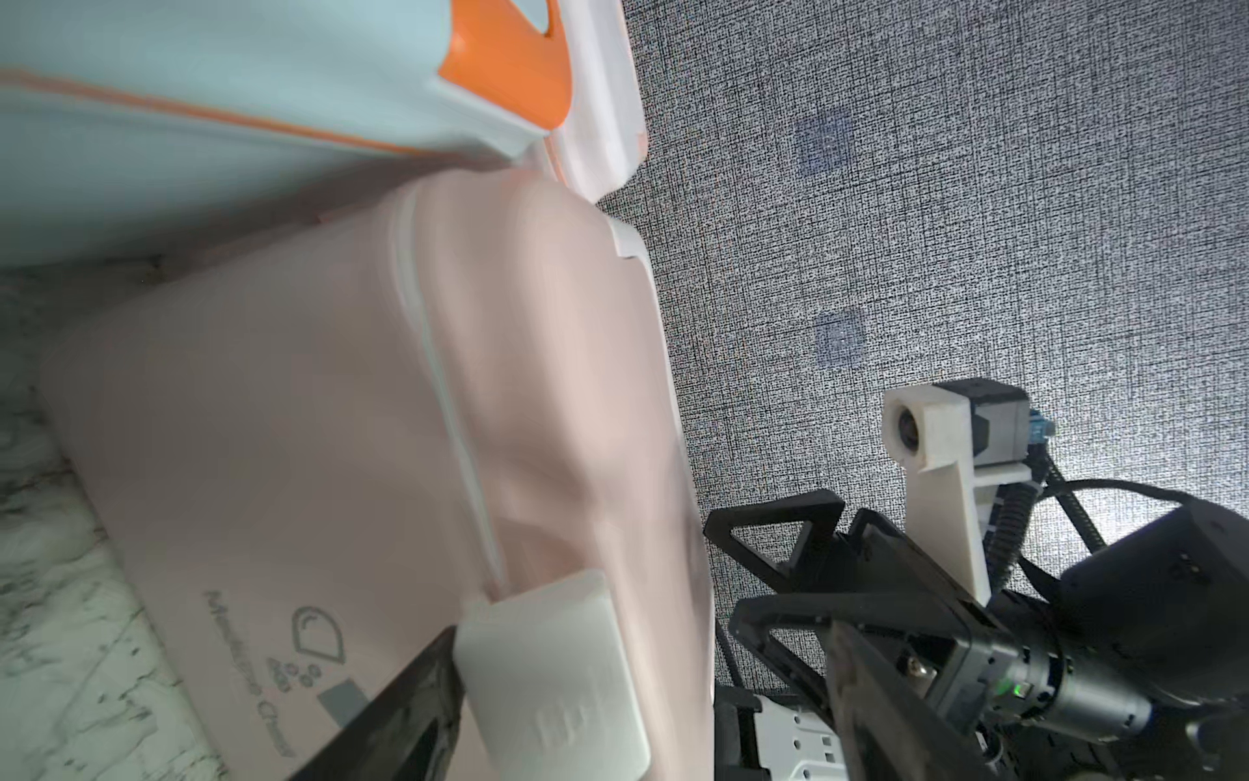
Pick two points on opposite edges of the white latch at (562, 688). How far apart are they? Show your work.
Physical size ≈ 3.2 cm
Edge pixels: (472, 712), (630, 671)
Apparent size = √((630 - 472)² + (712 - 671)²) = 163 px
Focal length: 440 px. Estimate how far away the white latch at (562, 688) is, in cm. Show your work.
Distance = focal length · physical size / apparent size = 440 · 3.2 / 163 = 8.6 cm
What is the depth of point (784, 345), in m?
0.603
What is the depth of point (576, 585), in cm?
9.0
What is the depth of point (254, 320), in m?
0.099
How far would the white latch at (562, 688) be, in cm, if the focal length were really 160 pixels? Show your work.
Distance = focal length · physical size / apparent size = 160 · 3.2 / 163 = 3.1 cm
